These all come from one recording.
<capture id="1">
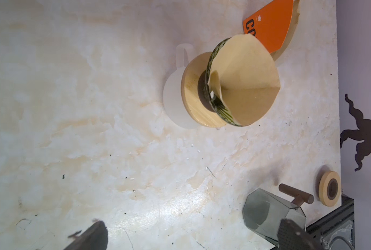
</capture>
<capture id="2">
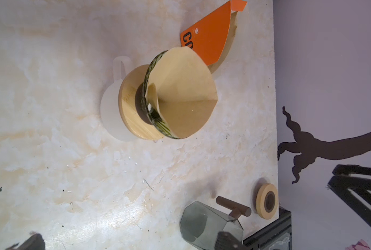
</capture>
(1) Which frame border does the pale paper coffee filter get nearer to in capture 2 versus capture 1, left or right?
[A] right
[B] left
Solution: [B]
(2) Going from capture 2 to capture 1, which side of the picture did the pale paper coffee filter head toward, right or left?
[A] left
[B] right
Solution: [B]
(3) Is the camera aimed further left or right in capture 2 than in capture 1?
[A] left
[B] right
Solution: [B]
